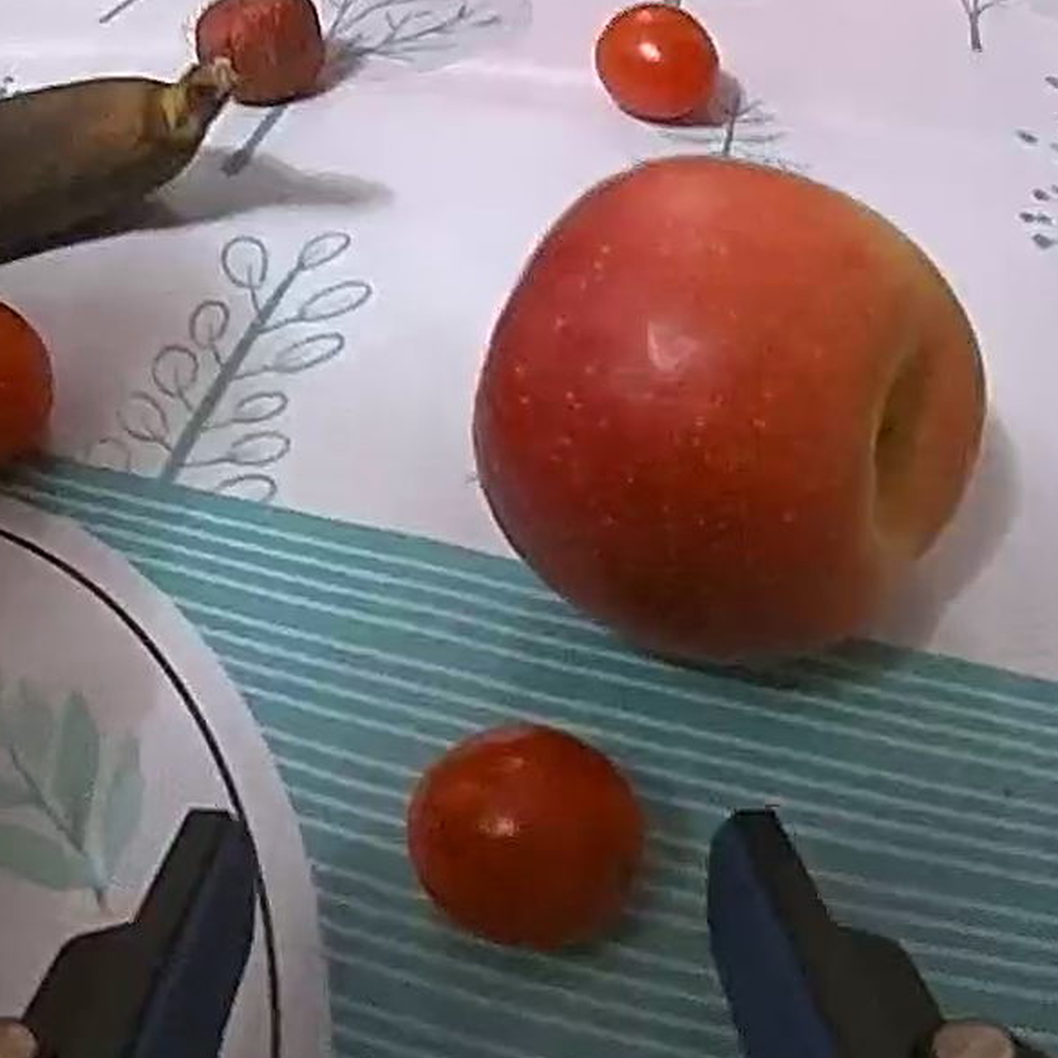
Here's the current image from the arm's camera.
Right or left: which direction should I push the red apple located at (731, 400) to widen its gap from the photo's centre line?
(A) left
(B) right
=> B
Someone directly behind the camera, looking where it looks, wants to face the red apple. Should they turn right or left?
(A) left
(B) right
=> B
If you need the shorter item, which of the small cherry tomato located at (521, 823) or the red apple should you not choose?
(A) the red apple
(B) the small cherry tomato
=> A
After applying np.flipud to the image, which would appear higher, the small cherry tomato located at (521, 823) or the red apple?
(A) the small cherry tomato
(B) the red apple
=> A
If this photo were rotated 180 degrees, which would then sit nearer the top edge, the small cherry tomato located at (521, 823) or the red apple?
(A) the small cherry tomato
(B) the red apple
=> A
